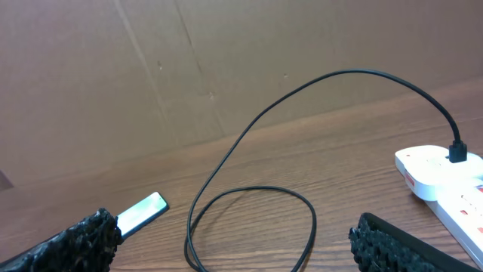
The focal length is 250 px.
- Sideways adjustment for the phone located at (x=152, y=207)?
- 6.5 inches to the left
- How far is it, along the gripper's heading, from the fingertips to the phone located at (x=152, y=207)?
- About 11.3 inches
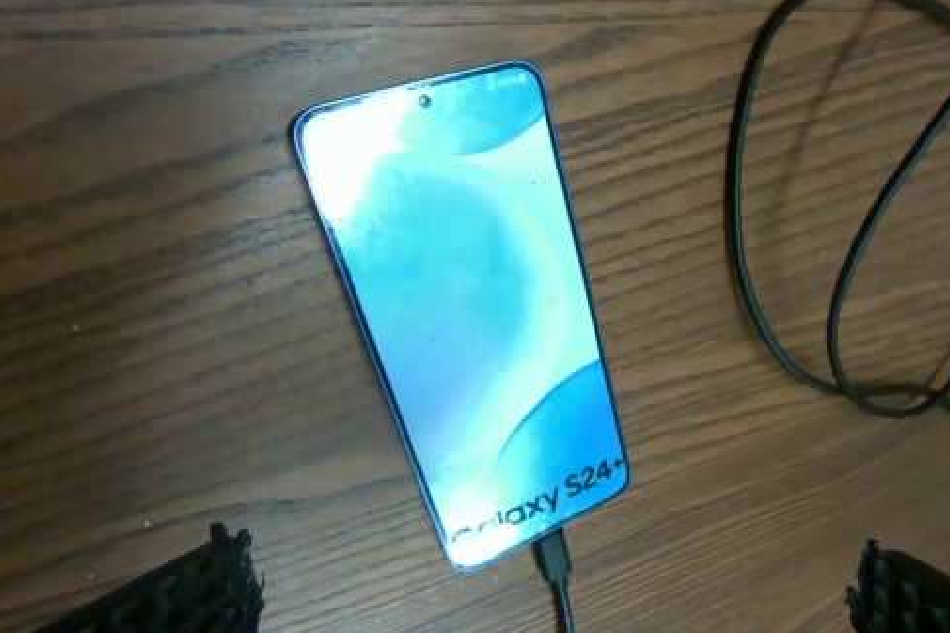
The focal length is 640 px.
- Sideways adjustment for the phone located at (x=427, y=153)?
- 1.5 inches to the left
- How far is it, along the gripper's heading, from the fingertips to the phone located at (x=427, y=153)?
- About 4.7 inches
